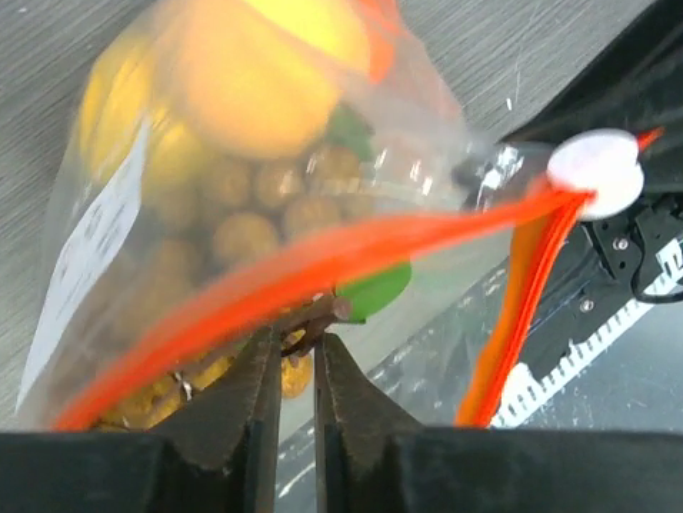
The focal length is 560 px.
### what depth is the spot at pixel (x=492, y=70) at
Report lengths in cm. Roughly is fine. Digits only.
39

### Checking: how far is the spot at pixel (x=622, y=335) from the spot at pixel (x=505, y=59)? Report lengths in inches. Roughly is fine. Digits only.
10

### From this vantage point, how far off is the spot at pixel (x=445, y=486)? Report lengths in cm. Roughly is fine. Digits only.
3

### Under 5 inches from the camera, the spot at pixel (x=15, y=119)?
no

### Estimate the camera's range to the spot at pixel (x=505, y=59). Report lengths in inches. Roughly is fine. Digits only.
16

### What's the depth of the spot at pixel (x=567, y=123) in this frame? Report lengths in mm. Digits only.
123

